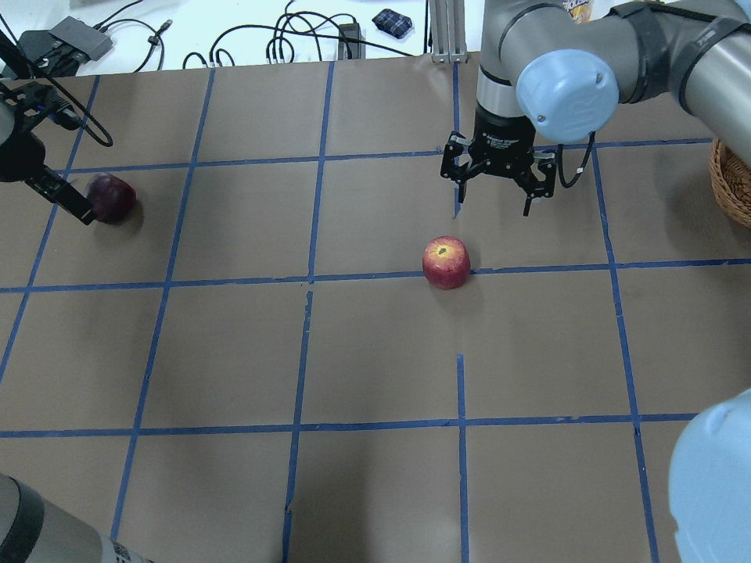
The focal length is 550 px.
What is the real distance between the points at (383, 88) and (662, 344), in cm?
68.3
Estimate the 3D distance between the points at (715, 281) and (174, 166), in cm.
95.5
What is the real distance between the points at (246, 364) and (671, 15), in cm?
71.6
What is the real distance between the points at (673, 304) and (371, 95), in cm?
66.3
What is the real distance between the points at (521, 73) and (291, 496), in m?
0.622
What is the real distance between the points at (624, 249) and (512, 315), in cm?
21.5
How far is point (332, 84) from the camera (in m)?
1.064
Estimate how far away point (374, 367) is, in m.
0.828
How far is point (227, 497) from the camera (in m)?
0.763
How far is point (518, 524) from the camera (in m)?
0.723
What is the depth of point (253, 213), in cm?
95.4
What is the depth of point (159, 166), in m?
1.004
